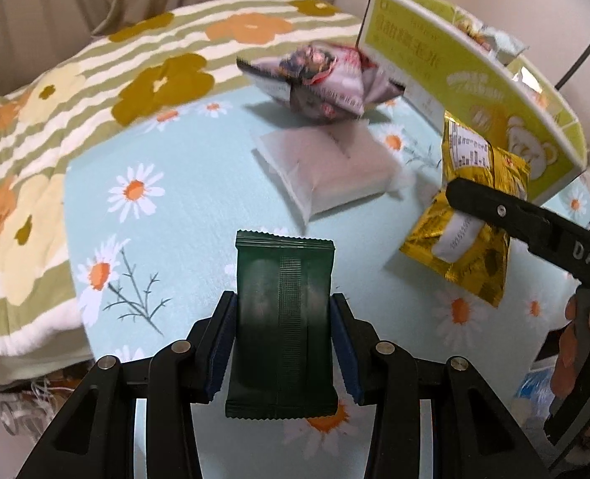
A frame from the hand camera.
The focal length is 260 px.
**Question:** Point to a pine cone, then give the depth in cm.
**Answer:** not in this picture

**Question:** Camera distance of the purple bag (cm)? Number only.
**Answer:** 15.8

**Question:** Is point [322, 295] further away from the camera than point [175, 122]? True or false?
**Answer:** false

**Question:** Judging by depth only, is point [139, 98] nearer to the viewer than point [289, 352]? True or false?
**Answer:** false

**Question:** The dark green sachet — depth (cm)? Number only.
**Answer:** 11.1

